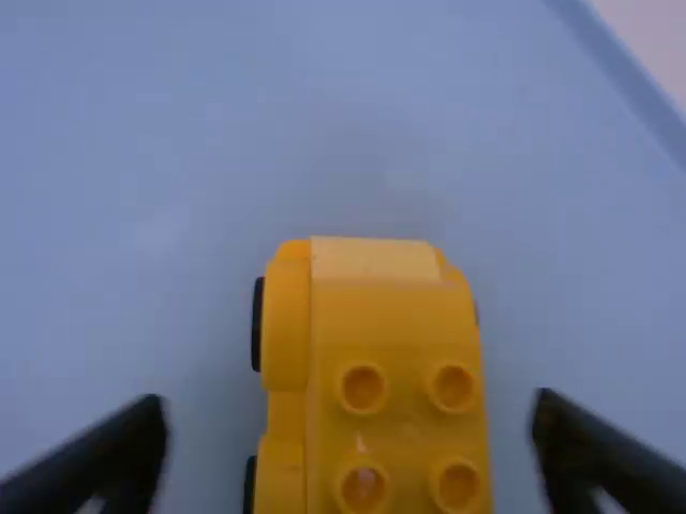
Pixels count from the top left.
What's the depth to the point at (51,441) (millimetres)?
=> Somewhere near 113 mm.
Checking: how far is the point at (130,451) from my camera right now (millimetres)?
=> 80 mm, roughly.
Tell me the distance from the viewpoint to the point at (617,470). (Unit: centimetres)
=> Its depth is about 6.5 cm.
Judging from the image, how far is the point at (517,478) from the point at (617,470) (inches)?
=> Straight line: 2.9 in.
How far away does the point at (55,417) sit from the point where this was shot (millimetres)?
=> Estimated at 114 mm.
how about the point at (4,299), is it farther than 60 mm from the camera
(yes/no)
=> Yes.
